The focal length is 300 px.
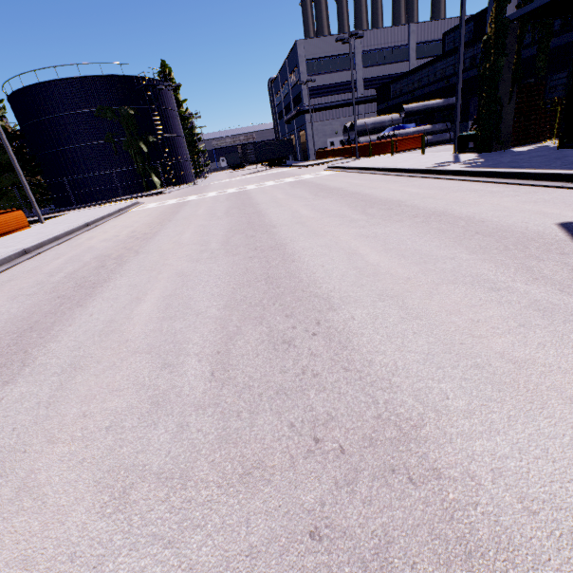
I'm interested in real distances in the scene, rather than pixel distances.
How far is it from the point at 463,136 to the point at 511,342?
17.3 meters

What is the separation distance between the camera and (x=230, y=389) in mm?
2690

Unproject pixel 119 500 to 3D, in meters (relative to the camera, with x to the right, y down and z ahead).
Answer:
(-1.05, 1.34, 1.92)

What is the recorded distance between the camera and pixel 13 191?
33.3m

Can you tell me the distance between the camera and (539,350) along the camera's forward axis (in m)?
2.56

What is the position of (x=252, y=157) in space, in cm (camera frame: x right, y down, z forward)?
(-460, -1751, 4081)

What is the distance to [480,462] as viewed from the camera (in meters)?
1.81

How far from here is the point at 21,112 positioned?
31936mm

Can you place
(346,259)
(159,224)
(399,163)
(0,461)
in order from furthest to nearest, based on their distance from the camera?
(399,163) > (159,224) > (346,259) > (0,461)

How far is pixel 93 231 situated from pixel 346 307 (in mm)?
13654

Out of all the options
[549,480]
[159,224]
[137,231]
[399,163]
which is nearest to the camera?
[549,480]

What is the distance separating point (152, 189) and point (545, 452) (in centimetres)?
4102

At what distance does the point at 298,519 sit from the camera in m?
1.68

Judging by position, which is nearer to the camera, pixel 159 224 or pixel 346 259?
pixel 346 259

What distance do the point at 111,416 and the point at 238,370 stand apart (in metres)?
1.13

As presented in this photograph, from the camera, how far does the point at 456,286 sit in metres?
3.73

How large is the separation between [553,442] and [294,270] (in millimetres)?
3730

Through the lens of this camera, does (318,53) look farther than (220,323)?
Yes

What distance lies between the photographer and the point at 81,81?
30329 millimetres

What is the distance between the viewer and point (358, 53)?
136 ft

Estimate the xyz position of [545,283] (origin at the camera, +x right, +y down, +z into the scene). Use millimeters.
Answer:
(2930, -41, 3501)

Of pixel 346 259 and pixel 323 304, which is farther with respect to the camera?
pixel 346 259

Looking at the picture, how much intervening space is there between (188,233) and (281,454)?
847cm
